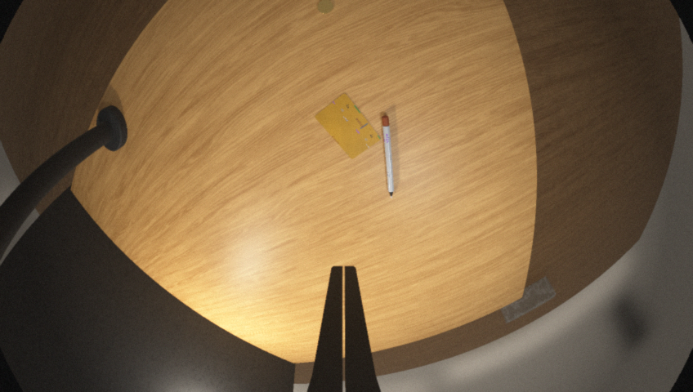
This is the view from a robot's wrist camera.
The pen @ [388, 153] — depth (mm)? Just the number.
336
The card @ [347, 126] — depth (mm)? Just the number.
321
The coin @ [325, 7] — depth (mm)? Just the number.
225
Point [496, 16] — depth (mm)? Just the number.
219
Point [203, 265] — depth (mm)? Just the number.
496
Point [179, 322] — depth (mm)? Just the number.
570
